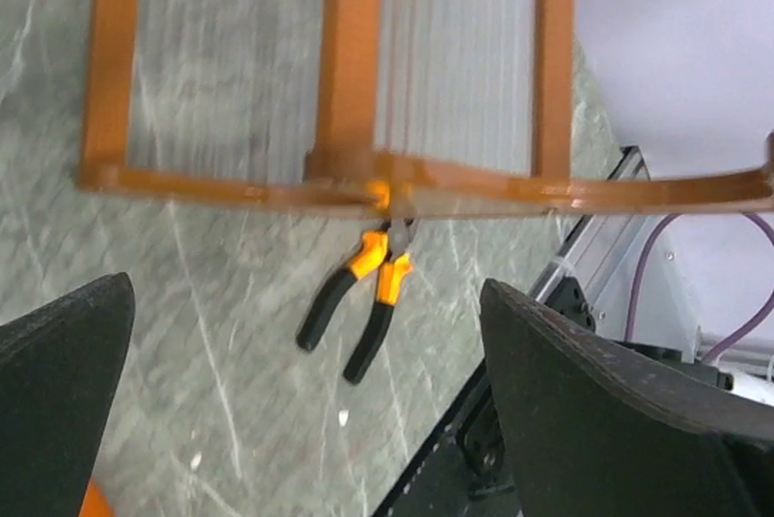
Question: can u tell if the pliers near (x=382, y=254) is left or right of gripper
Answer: Right, judging by the image.

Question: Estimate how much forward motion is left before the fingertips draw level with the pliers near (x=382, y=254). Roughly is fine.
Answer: Around 16cm to go.

